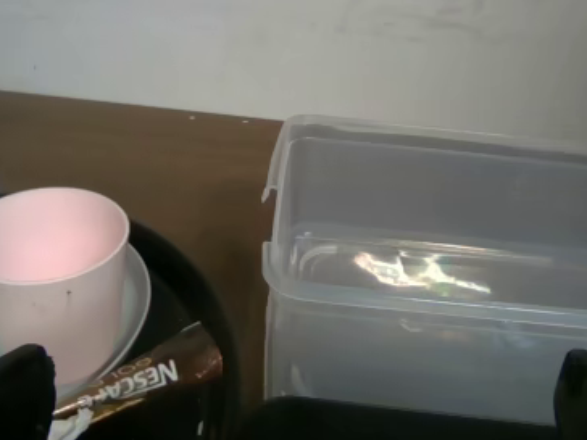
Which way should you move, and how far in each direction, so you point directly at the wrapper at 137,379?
left: 84 mm / down: 130 mm
